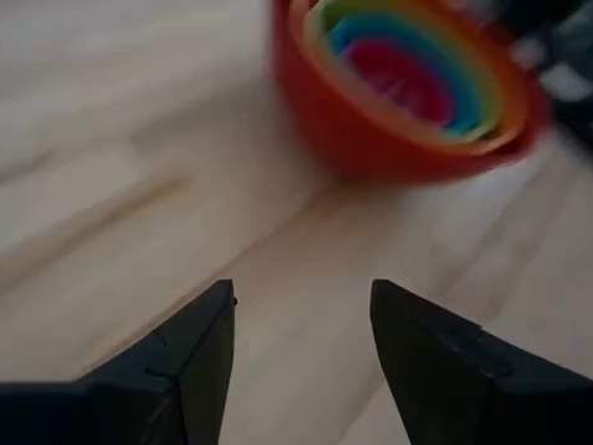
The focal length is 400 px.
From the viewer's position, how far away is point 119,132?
317 millimetres

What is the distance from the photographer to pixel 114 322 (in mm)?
247

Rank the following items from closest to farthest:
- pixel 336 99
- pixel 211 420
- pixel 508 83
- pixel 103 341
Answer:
pixel 211 420 → pixel 103 341 → pixel 336 99 → pixel 508 83

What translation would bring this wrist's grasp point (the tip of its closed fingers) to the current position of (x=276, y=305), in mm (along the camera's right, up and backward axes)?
(-19, -42, -187)

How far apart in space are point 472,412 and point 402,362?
24 mm

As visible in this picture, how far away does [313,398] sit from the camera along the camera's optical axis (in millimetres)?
274

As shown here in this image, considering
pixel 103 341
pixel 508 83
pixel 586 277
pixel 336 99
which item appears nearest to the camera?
pixel 103 341

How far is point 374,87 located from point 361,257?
165 millimetres

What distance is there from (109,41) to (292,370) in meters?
0.331

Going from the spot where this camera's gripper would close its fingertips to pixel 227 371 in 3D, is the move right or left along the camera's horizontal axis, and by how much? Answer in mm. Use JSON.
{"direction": "left", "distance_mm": 19}

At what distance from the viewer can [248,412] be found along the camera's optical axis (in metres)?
0.253

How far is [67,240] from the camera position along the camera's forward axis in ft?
0.853

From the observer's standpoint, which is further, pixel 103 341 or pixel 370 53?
pixel 370 53

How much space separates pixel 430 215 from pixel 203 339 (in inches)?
14.79

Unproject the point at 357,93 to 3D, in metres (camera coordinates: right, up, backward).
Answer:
(0.043, 0.091, -0.286)

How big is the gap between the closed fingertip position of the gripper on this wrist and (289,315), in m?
0.194

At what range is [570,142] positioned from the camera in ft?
2.006

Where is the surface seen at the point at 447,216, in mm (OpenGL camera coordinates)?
(155, 6, -421)

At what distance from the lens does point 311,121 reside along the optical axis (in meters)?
0.313

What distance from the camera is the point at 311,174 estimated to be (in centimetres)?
37.7

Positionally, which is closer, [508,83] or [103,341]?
[103,341]

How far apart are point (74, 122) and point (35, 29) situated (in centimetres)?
10.9

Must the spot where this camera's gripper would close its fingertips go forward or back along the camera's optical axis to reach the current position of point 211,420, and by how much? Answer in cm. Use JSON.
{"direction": "back", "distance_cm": 3.3}

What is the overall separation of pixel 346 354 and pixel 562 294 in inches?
10.95

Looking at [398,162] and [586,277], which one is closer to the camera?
[398,162]

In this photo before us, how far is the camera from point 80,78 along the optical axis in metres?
0.329

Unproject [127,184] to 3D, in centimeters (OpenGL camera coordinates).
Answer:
(-12.9, 2.9, -29.8)
